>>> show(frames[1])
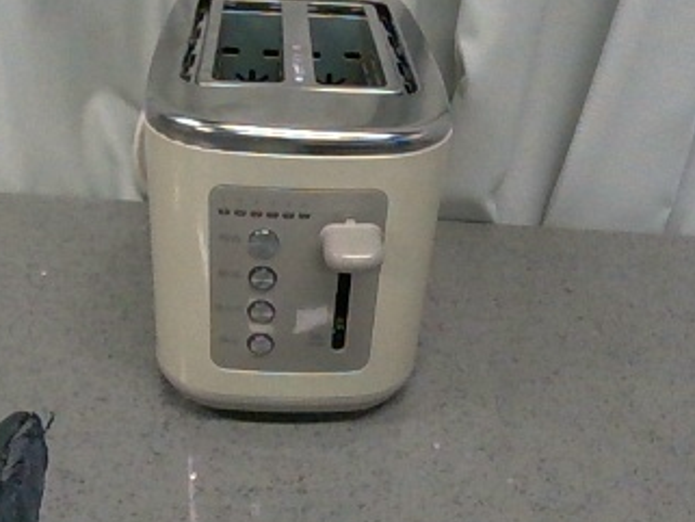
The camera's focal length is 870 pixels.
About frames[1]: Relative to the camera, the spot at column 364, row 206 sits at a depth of 15.9 in.
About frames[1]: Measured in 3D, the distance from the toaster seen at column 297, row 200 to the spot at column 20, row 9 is 13.1 in.
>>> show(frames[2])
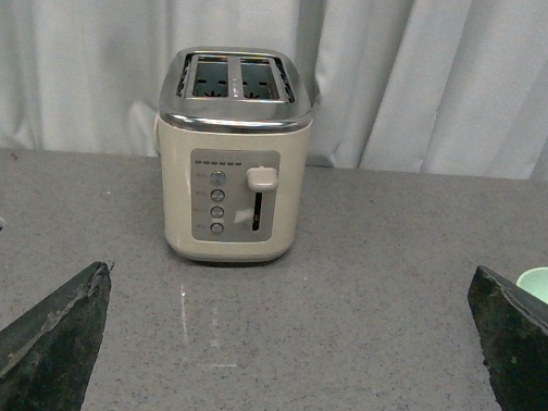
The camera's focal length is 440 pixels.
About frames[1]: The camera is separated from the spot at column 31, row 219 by 26.3 in.
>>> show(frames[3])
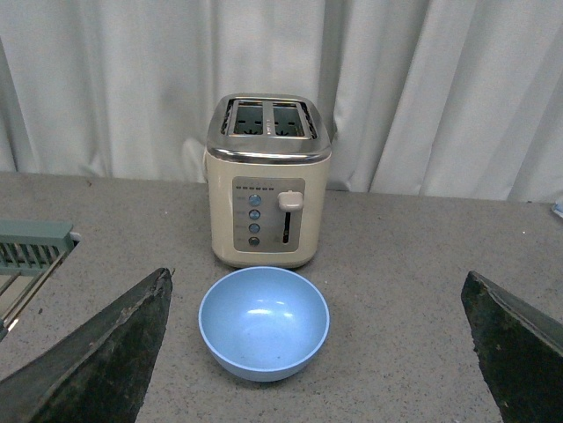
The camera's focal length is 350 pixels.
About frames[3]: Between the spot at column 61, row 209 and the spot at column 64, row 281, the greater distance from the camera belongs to the spot at column 61, row 209.
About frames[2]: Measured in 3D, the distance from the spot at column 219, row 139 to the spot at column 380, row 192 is 13.7 in.
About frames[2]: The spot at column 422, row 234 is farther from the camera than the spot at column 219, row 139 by 7.7 in.
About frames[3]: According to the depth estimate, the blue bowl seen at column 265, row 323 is 16.5 in from the camera.
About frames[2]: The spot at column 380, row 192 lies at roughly 26.2 in from the camera.
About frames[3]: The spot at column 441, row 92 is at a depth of 22.9 in.
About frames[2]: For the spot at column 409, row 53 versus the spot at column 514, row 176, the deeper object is the spot at column 514, row 176.
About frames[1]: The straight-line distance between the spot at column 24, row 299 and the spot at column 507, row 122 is 14.6 in.
